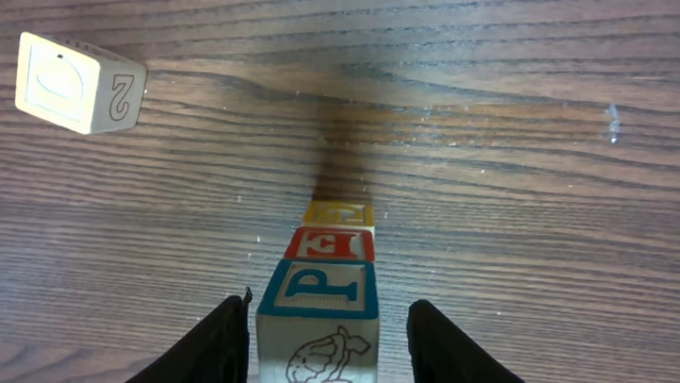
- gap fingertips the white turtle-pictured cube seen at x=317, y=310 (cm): 1.4
